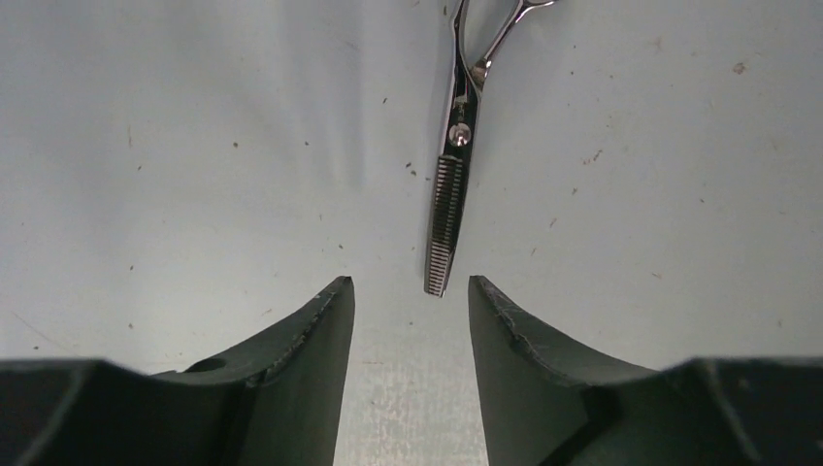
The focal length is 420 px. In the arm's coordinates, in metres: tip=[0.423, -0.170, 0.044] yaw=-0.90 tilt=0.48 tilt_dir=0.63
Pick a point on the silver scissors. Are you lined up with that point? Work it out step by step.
Silver scissors: at (470, 77)
Spot straight below the gripper: (409, 249)
Error right in the picture ~ 0.022 m
Error up in the picture ~ 0.069 m
Picture right, in the arm's axes = (cos(yaw), sin(yaw)) = (cos(-0.90), sin(-0.90)) = (0.622, -0.783)
Picture up, in the arm's axes = (-sin(yaw), cos(yaw)) = (0.783, 0.622)
Move = error right * picture right + error up * picture up = 0.022 * (0.622, -0.783) + 0.069 * (0.783, 0.622) = (0.068, 0.026) m
Target = tip + move = (0.423, -0.170) + (0.068, 0.026) = (0.491, -0.144) m
Length of the move = sqrt(0.068**2 + 0.026**2) = 0.073 m
Lined up (within 0.02 m)? 0.073 >= 0.02, so no
